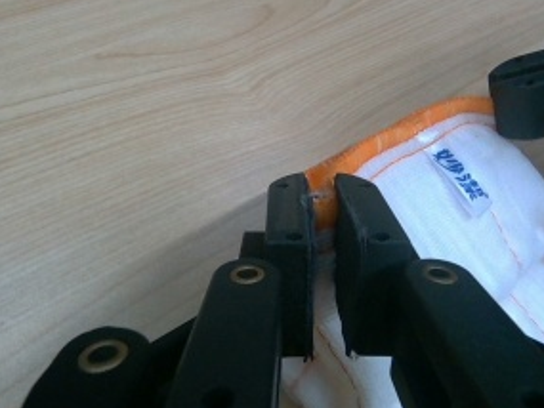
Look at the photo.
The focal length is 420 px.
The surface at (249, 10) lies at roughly 22.3 cm from the camera.
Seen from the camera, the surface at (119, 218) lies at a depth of 15.3 cm.
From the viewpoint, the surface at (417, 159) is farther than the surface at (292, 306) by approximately 4.6 cm.
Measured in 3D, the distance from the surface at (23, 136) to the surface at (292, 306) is 13.7 cm.
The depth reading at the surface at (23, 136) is 16.1 cm.
